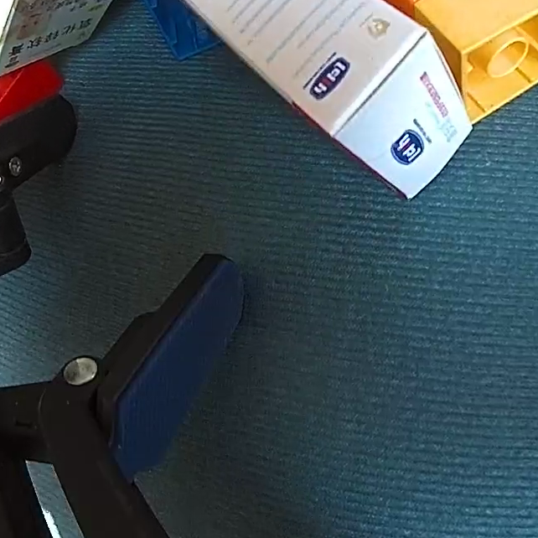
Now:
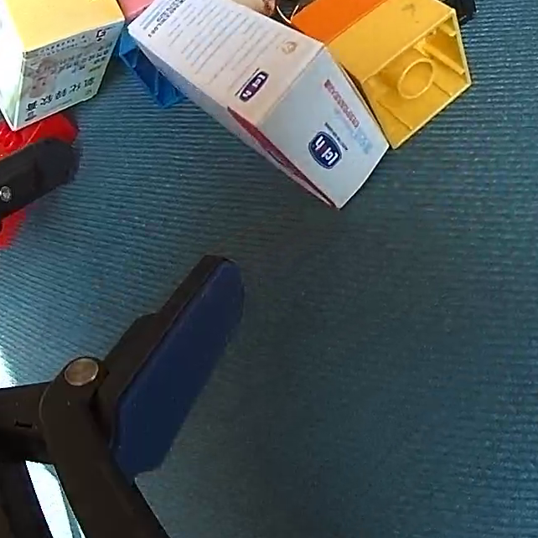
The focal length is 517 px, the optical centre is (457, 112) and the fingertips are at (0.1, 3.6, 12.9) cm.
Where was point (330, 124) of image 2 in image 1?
[419, 119]
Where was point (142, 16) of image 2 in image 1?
out of view
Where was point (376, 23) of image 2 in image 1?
out of view
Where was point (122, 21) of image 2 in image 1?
out of view
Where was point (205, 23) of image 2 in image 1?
out of view
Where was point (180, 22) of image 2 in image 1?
out of view
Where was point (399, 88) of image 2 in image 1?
[488, 67]
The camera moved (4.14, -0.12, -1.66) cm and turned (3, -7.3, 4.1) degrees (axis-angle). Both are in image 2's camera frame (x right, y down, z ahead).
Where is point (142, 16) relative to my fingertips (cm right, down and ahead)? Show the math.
Match in image 1: out of view, so can't triangulate
Estimated depth ≈ 13.3 cm
Right of the camera ≈ -9.5 cm
Down from the camera ≈ -2.9 cm
From the fingertips = (right, down, depth) - fingertips = (-9.5, -2.9, 13.3) - (0.1, 3.6, 12.9) = (-9.6, -6.5, 0.4) cm
Between the fingers? no
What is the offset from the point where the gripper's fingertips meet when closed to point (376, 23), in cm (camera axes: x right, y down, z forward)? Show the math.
Match in image 1: out of view, so can't triangulate
Estimated depth ≈ 13.2 cm
Right of the camera = (x - centre x) · depth / focal length = (376 - 457) · 13.2 / 517 = -2.1 cm
Down from the camera = (y - centre y) · depth / focal length = (23 - 112) · 13.2 / 517 = -2.3 cm
From the fingertips = (right, down, depth) - fingertips = (-2.1, -2.3, 13.2) - (0.1, 3.6, 12.9) = (-2.2, -5.9, 0.3) cm
Between the fingers? no
